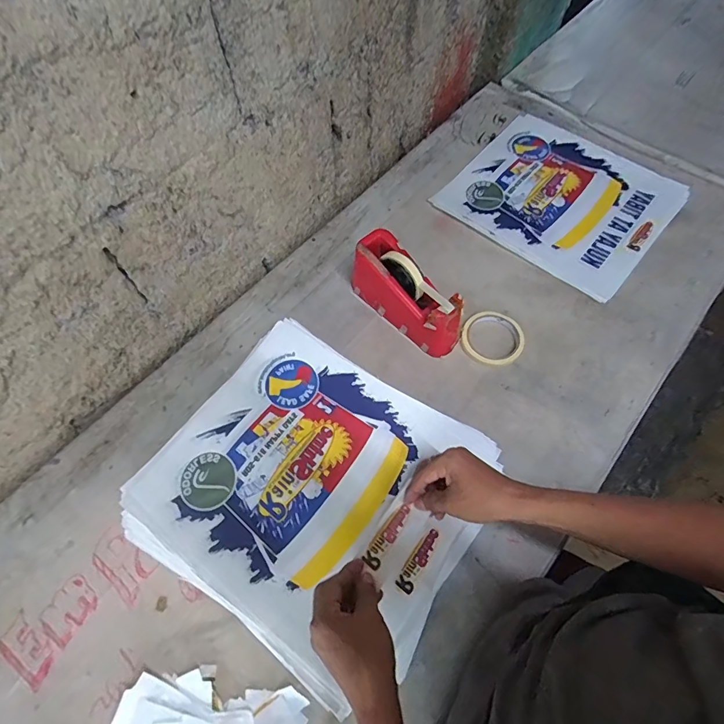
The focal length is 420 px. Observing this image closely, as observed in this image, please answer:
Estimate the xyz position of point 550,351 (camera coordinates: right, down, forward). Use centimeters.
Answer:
(29.7, -1.6, 66.3)

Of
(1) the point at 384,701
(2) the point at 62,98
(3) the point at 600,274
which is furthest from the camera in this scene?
(3) the point at 600,274

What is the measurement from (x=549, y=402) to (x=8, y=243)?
693 mm

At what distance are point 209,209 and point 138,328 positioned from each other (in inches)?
8.12

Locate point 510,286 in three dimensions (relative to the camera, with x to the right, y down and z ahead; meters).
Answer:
(0.256, -0.130, 0.724)

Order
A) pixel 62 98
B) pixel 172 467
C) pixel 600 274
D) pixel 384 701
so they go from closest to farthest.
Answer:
pixel 384 701
pixel 62 98
pixel 172 467
pixel 600 274

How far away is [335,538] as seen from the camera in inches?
20.32

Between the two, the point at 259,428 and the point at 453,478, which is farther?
the point at 259,428

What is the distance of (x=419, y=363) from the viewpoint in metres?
0.669

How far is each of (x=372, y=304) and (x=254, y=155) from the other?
0.286 meters

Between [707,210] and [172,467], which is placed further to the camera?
[707,210]

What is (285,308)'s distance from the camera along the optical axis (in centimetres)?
71.9

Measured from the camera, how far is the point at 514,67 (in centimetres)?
106.5

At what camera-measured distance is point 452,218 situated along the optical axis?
31.24 inches

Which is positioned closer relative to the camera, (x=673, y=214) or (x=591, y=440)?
(x=591, y=440)

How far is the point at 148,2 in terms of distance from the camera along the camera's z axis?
0.402m

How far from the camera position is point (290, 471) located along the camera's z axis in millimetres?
553

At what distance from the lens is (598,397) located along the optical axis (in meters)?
0.626

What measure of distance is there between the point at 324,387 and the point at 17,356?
0.376 metres

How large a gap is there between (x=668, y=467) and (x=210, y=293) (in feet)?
4.806

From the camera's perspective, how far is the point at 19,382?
1.738ft

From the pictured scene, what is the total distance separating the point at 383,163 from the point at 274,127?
0.363 metres

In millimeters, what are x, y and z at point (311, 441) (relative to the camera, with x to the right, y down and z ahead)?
(-68, 107, 570)
